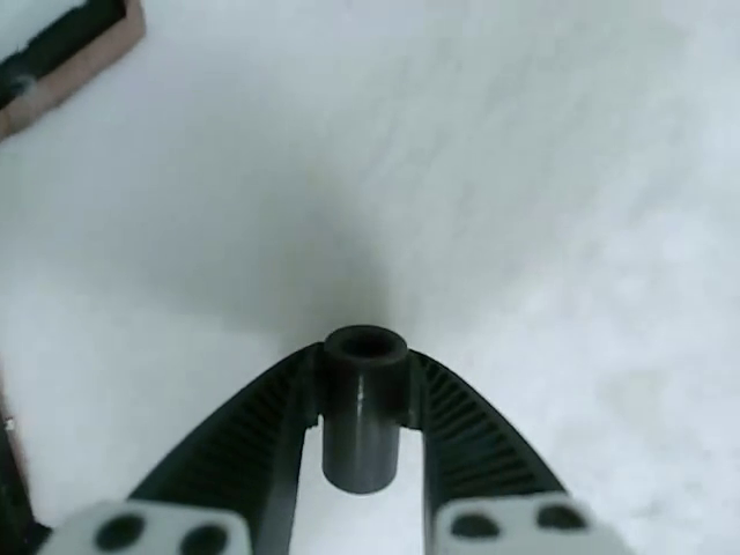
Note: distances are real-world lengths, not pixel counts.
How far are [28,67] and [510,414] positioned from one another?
0.457 ft

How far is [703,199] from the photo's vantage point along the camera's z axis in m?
0.125

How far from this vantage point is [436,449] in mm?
93

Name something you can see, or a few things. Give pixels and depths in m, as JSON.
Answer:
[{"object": "black sleeve", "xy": [362, 404], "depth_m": 0.115}]

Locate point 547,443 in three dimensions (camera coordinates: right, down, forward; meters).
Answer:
(0.047, 0.046, 0.147)

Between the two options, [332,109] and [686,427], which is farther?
[686,427]

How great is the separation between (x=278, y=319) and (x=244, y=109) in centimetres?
5.0

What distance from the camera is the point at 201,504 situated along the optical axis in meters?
0.081

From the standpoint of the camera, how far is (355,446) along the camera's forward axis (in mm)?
119

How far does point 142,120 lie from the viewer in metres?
0.114

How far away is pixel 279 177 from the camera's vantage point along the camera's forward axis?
0.389 ft

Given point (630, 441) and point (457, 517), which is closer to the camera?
point (457, 517)

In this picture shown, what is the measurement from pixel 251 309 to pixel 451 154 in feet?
0.199

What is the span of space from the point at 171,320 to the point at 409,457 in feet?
0.247

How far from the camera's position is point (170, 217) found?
0.121 metres

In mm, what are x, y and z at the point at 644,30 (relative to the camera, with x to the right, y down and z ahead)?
(56, -53, 112)

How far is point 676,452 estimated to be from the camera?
0.151 metres
